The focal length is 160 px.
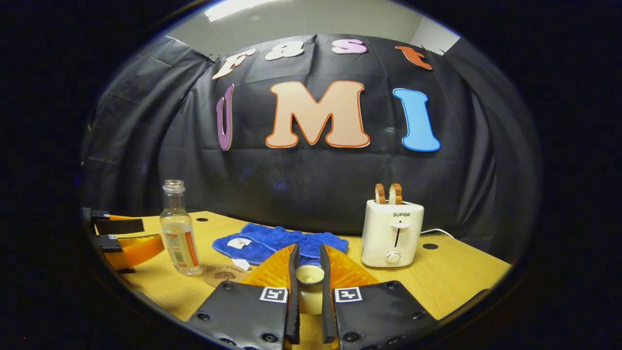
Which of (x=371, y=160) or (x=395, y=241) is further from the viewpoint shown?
(x=371, y=160)

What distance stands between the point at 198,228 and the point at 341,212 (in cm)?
55.7

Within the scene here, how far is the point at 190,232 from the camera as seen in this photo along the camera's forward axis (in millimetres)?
193

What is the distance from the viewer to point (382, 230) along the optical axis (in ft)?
0.938

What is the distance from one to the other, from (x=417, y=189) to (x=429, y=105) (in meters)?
0.406

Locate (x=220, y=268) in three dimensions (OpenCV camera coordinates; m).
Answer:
(-0.197, 0.220, 0.239)

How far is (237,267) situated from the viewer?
0.263 meters

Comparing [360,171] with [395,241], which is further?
[360,171]

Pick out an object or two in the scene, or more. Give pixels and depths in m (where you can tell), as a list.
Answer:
- bottle (180, 233)
- cream teacup lid (309, 277): 0.102 m

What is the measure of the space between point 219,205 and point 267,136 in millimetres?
453

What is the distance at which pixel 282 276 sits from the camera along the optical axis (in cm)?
8.3

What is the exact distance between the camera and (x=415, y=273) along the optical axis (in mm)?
227

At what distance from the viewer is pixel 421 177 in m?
0.453

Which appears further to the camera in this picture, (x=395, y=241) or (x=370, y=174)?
(x=370, y=174)

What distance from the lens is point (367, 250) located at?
0.304m

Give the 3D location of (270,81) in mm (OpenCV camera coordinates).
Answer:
(-191, -523, 577)

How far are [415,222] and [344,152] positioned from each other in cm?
35.0

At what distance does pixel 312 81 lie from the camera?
54.0cm
